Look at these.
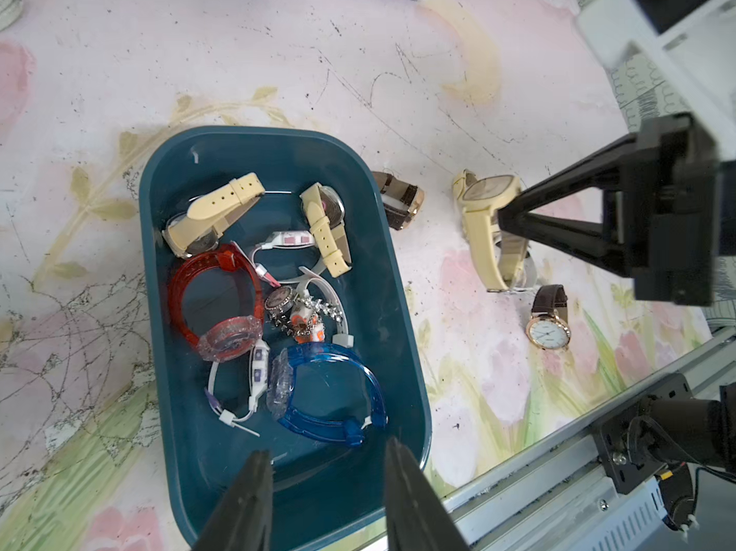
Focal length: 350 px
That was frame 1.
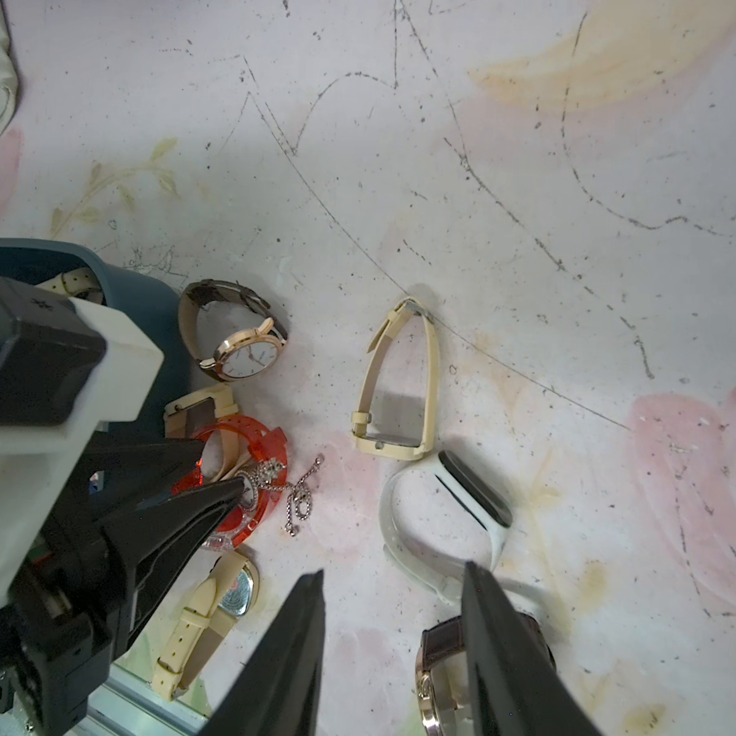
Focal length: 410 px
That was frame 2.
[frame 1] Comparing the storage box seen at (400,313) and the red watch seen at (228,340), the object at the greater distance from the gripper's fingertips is the storage box.
